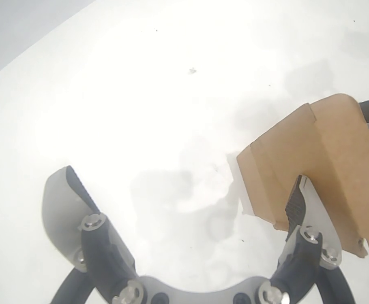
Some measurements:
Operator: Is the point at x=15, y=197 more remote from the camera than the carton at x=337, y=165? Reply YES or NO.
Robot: YES
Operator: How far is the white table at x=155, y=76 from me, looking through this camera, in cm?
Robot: 28.1 centimeters
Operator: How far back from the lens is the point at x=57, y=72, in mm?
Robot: 299 millimeters
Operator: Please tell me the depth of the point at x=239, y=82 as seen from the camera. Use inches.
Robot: 10.5 inches
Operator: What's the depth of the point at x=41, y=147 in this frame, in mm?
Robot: 283 millimeters
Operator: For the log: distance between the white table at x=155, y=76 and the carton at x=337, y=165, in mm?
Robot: 248 millimeters
